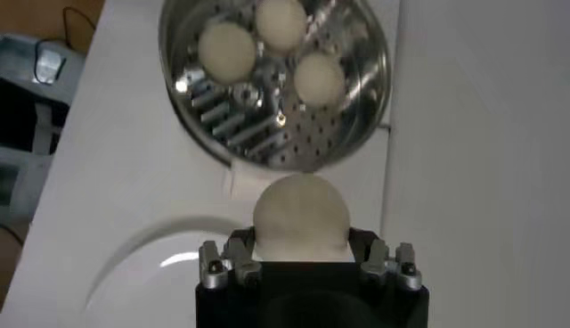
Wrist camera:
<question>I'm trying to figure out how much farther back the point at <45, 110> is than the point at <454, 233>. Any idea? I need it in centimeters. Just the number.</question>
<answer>39.3</answer>
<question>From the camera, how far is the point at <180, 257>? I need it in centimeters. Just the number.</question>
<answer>47.3</answer>
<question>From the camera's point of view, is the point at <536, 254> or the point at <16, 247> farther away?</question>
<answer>point at <16, 247></answer>
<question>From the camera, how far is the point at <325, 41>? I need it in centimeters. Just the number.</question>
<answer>45.0</answer>
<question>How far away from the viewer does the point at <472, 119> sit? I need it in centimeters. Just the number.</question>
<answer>51.3</answer>
